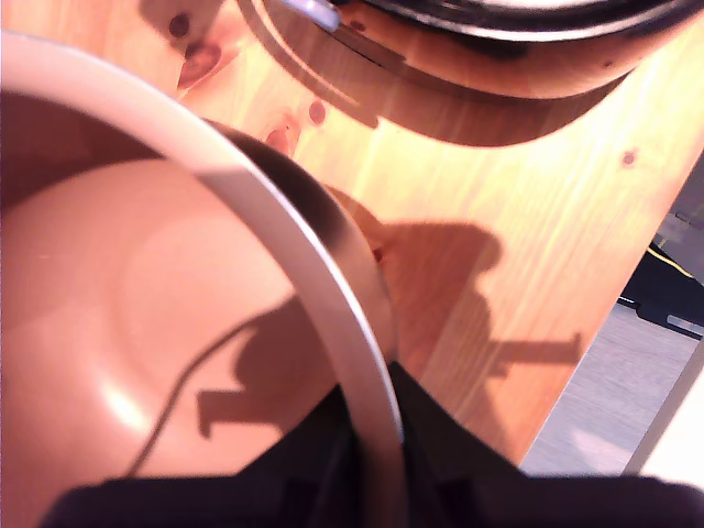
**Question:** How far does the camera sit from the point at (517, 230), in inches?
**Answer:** 9.2 inches

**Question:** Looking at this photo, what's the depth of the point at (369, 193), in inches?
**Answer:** 9.6 inches

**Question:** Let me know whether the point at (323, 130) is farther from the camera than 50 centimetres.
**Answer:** no

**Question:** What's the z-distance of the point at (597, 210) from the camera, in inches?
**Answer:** 8.8 inches

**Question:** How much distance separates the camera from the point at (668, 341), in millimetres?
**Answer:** 985 millimetres

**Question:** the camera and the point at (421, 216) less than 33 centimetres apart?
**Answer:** yes

